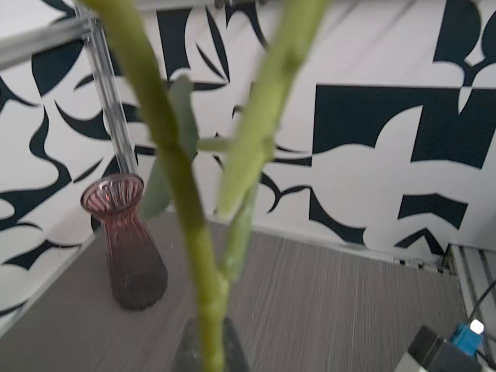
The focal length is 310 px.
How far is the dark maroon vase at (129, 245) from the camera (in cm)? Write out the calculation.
Real size ≈ 22.8 cm
Edges: (106, 177), (150, 305)
Size in pixels = √((150 − 106)² + (305 − 177)²) = 135 px
Distance = focal length × real size ÷ size in pixels = 310 × 22.8 ÷ 135 = 52.4 cm
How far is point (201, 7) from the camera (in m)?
0.58
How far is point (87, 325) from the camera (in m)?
0.55
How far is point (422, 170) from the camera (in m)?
0.55
